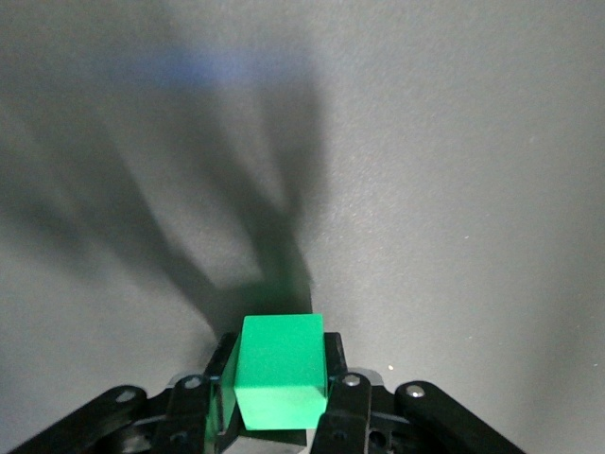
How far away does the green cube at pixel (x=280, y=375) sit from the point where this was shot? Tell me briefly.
Measured from the camera, the green cube at pixel (x=280, y=375) is 132mm away.

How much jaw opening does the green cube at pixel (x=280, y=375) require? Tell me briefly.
To grasp the green cube at pixel (x=280, y=375), the gripper must open about 32mm.

